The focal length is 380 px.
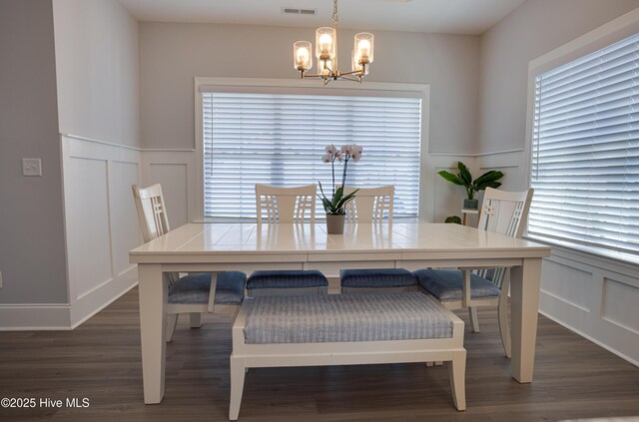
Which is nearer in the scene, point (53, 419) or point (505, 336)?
point (53, 419)

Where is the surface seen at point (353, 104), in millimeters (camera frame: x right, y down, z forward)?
(385, -1194, 4195)

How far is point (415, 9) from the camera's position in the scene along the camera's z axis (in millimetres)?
3590

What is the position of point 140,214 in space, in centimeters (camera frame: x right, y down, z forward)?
(-97, 2, 202)

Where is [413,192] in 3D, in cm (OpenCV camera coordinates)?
(109, -22, 435)

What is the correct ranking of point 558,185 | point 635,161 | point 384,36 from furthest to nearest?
point 384,36 → point 558,185 → point 635,161

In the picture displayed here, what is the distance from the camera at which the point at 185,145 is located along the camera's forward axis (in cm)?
407

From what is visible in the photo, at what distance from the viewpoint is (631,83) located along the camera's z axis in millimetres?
2352

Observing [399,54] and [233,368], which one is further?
[399,54]

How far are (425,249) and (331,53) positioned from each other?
4.20 ft

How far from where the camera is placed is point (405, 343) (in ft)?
5.61

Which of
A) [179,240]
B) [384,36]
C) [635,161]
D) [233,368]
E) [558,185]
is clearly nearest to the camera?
[233,368]

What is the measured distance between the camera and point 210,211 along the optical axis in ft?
13.7

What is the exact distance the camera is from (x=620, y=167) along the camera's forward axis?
2.43m

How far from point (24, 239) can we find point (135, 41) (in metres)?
2.32

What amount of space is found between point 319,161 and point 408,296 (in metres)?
2.48

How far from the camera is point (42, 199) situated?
2619mm

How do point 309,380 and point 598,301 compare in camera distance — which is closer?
point 309,380

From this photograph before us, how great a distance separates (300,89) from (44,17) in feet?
7.39

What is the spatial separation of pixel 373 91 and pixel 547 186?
6.55 feet

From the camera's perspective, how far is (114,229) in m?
3.41

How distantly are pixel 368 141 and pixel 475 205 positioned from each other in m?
1.34

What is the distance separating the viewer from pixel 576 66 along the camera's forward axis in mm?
2809
